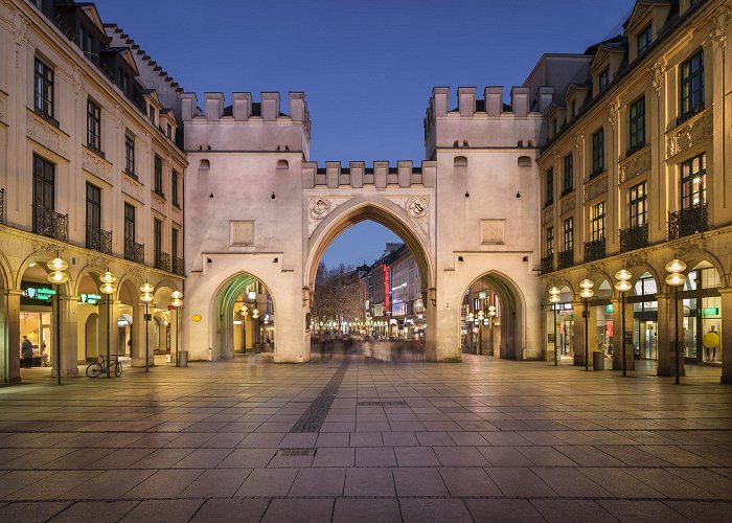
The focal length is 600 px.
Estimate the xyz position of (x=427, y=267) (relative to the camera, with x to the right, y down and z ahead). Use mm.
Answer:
(3649, 343, 35875)

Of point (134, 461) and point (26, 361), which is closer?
point (134, 461)

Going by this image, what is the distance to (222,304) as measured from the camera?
127 feet

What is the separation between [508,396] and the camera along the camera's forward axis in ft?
55.1

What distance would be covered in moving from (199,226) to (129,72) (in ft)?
32.5

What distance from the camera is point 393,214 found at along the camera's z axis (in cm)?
3559

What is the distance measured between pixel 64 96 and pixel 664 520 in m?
23.4

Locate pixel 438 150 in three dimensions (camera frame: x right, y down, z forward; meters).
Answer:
(4.24, -6.50, 35.12)

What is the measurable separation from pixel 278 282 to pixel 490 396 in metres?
20.4

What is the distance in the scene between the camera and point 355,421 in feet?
41.1

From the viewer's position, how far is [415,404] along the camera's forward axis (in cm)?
1532

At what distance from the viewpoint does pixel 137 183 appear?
29.4 metres

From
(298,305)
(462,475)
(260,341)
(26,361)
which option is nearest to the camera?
(462,475)

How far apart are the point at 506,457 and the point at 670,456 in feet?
8.18

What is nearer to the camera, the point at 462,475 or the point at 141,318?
the point at 462,475

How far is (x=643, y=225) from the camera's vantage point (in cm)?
2411

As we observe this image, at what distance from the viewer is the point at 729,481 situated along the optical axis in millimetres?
7711

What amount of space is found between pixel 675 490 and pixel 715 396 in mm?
10246

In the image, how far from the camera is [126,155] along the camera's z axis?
1120 inches

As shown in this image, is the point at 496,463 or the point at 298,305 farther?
the point at 298,305

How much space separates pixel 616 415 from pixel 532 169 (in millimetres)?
24781

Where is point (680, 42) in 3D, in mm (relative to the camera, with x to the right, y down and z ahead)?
(11258, -7849, 21547)

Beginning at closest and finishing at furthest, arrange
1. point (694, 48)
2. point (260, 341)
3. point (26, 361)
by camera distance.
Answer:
point (694, 48), point (26, 361), point (260, 341)
